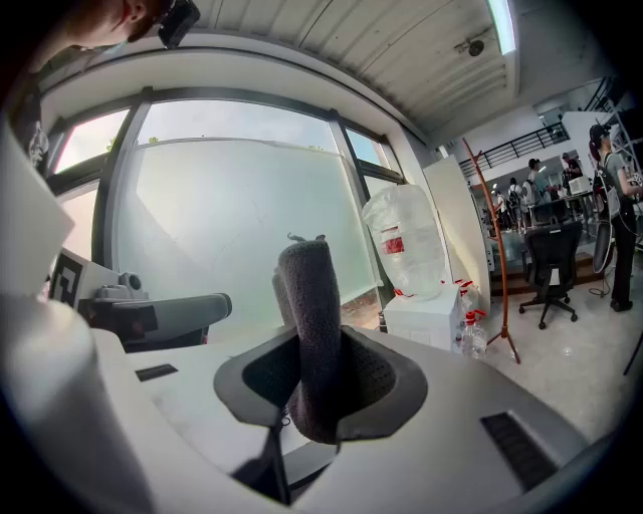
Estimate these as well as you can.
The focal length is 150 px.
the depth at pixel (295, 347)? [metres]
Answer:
The depth is 0.083m.
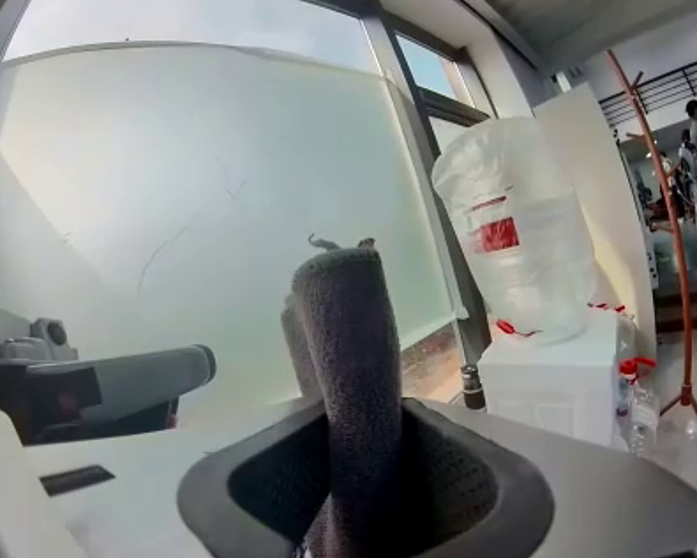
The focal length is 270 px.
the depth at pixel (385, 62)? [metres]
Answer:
The depth is 1.127m.
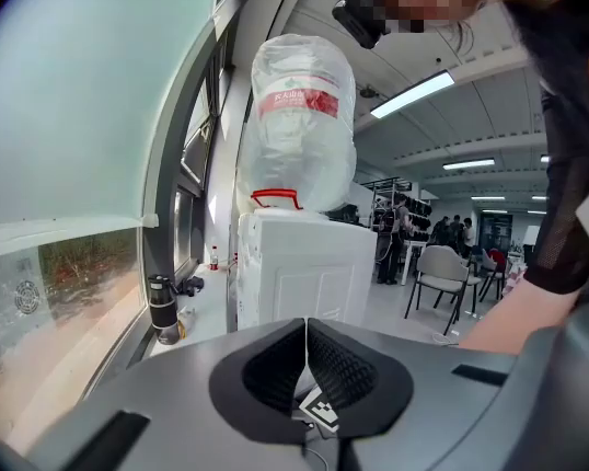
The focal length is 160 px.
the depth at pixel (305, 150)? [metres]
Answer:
The depth is 0.295m.
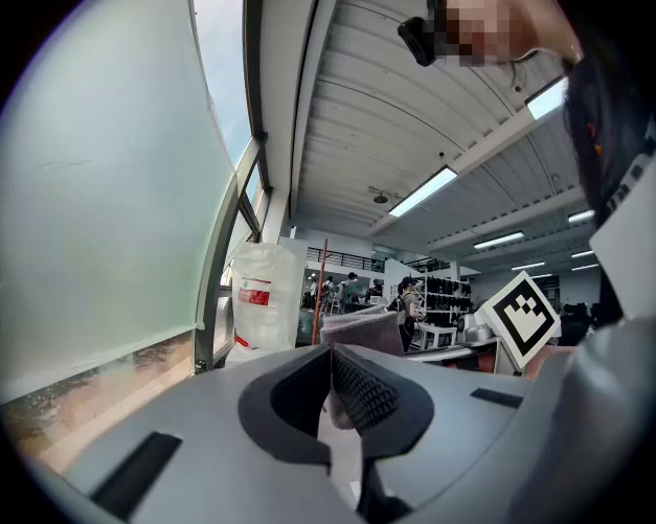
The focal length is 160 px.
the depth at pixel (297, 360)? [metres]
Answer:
The depth is 0.082m.
